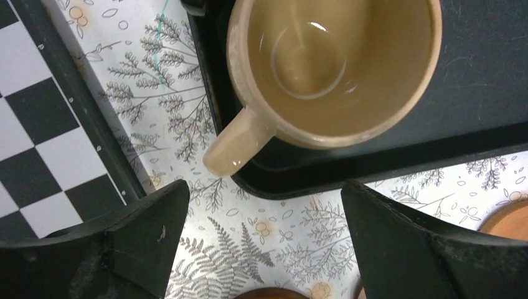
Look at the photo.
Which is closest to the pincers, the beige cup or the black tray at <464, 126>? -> the beige cup
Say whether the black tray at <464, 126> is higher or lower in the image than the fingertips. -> higher
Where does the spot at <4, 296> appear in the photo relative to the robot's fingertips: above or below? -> below
